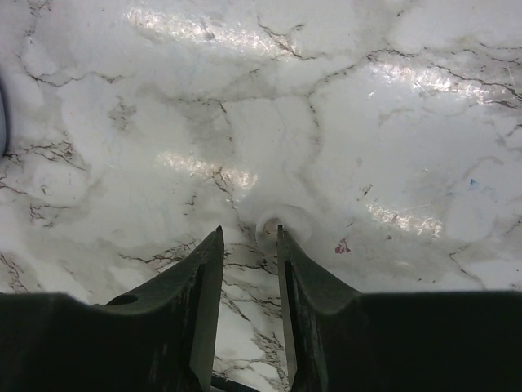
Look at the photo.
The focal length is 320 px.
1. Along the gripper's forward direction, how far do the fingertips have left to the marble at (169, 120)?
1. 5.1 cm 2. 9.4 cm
1.
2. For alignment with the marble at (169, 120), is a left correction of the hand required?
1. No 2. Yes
2.
